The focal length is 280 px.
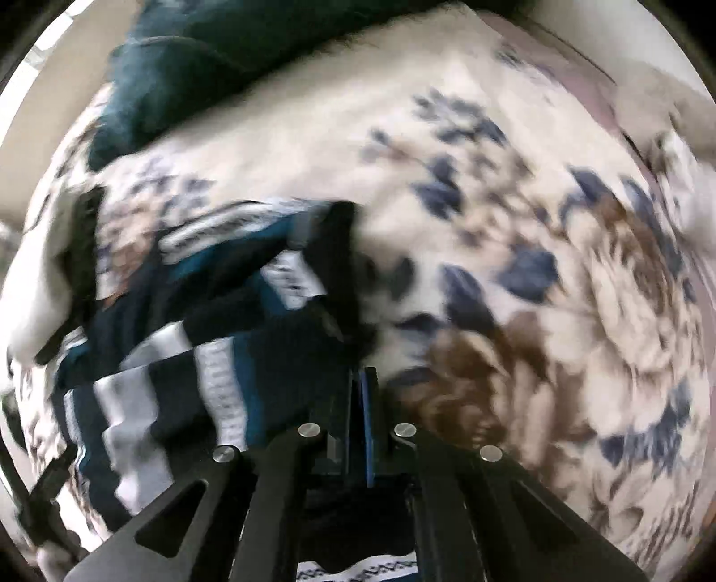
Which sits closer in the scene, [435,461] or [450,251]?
[435,461]

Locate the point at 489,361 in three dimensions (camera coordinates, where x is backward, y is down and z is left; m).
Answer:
(-0.159, 0.038, -0.084)

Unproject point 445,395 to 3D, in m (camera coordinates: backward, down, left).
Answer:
(-0.159, 0.059, -0.054)

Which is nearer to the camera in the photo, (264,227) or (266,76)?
(264,227)

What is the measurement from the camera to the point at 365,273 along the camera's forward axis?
180 millimetres

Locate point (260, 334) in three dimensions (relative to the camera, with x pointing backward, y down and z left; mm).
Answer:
(-159, 19, 59)

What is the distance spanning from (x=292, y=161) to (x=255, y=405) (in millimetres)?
194

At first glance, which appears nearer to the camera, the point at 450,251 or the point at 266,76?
the point at 450,251

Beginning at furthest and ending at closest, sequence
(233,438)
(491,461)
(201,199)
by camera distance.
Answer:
1. (201,199)
2. (233,438)
3. (491,461)

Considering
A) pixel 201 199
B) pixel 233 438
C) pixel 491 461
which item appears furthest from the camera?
pixel 201 199

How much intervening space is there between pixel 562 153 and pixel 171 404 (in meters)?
0.397

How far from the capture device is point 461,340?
16.3cm

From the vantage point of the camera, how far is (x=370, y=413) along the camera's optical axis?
86 millimetres

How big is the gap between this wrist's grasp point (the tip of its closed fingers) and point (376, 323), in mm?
52

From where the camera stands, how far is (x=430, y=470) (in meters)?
0.059

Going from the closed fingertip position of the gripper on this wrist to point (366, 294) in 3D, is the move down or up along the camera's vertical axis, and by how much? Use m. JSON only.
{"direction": "up", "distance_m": 0.041}

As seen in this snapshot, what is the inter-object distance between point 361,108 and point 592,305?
0.849ft

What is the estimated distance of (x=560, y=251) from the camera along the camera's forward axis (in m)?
0.161

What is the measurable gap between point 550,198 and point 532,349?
0.121 m

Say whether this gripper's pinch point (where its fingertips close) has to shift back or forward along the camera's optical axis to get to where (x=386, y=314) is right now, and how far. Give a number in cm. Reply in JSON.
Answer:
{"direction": "forward", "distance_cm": 4.5}

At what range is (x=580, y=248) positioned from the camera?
0.518 ft

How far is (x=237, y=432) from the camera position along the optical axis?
156 millimetres

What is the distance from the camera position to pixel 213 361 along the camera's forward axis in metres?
0.163

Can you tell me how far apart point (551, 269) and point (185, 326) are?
26.7 cm

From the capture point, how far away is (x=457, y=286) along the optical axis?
0.168m

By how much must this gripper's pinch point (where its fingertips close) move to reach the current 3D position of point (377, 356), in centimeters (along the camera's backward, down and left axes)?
(-4.1, -0.2, -1.1)

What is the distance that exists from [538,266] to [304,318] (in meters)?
0.162
